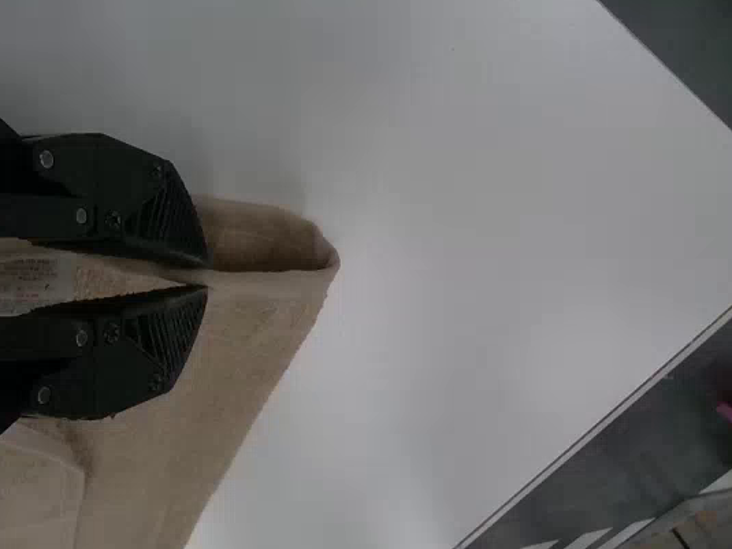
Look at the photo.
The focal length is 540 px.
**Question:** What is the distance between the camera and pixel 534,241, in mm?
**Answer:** Approx. 327 mm.

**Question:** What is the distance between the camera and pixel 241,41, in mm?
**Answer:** Approx. 195 mm.

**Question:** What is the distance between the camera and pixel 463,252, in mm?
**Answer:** Approx. 312 mm.

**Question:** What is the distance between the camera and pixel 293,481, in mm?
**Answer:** Approx. 431 mm.

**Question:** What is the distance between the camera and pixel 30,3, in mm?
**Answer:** Approx. 167 mm.

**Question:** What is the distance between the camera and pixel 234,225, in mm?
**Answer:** Approx. 250 mm.

